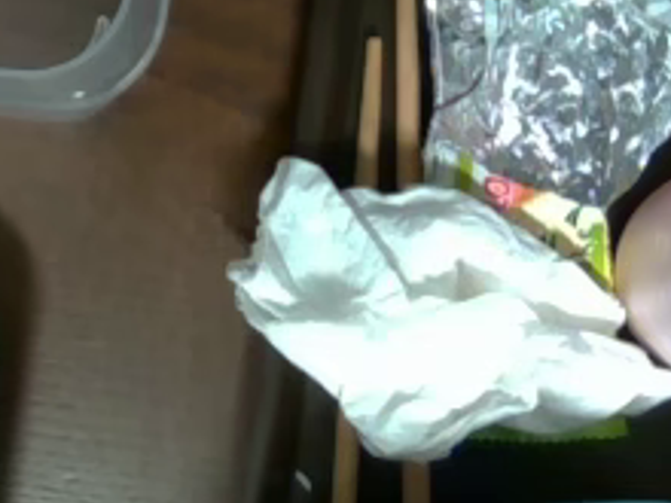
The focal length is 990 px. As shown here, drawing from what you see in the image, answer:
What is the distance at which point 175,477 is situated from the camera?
0.904 ft

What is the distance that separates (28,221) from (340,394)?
3.88 inches

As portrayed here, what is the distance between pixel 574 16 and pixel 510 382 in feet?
0.309

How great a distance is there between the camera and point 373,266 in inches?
9.83

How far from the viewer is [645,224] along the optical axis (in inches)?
10.91

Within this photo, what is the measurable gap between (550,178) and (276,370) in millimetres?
89

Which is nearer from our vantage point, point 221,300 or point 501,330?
point 501,330

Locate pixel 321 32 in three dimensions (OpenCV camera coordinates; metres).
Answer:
(-0.005, -0.060, 0.279)

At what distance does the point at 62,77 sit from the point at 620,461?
192 millimetres

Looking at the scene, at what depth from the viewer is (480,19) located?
10.67 inches

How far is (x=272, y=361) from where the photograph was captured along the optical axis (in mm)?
278

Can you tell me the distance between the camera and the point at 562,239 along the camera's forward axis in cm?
28.1

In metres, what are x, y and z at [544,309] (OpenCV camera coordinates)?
(0.052, 0.015, 0.264)

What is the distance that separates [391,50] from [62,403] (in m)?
0.135

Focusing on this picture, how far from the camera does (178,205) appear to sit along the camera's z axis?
0.906 ft

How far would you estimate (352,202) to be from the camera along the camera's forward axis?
25.7 centimetres

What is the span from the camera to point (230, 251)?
279 millimetres

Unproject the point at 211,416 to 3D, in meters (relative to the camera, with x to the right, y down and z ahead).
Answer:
(-0.036, 0.047, 0.277)

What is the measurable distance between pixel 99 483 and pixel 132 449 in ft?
0.045
